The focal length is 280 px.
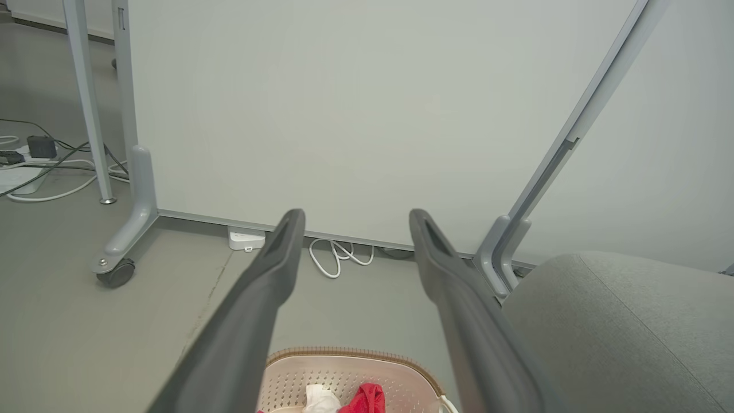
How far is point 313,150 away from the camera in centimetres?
65.4

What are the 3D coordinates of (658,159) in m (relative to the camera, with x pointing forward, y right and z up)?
(0.755, 0.826, 0.111)

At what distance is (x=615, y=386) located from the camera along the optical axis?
385 mm

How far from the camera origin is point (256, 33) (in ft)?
1.704

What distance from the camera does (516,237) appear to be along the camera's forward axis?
86.9 cm

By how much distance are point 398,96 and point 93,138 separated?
778mm

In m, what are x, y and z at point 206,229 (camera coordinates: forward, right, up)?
(0.786, -0.454, -0.090)

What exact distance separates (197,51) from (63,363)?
23.65 inches

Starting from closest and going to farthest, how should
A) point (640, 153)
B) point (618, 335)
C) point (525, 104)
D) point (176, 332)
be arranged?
point (618, 335) < point (176, 332) < point (525, 104) < point (640, 153)

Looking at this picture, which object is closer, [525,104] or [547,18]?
[547,18]

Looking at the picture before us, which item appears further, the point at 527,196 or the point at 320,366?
the point at 527,196

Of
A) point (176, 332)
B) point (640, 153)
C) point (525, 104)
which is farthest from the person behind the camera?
point (640, 153)

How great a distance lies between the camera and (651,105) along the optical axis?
26.24 inches

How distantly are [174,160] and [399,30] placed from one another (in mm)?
572

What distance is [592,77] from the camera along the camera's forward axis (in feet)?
2.051

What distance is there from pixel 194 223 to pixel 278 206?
0.276 m

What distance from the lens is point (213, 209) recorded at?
2.334 feet

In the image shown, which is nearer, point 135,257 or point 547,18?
point 547,18

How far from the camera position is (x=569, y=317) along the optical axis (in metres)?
0.482

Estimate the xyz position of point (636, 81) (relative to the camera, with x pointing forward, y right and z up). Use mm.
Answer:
(633, 642, 278)

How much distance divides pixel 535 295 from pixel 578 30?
56.3cm

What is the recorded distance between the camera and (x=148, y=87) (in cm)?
54.7

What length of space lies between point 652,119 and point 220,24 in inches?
40.66
